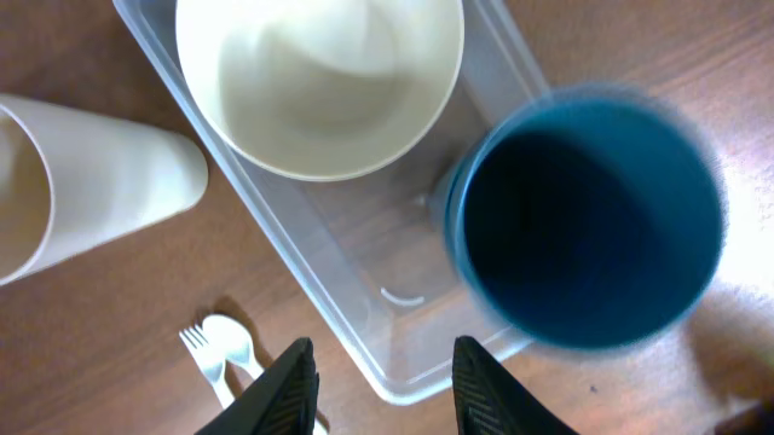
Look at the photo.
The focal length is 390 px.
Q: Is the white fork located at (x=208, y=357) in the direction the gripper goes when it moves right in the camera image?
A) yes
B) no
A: B
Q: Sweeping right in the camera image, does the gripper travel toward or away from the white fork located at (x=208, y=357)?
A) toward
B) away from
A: B
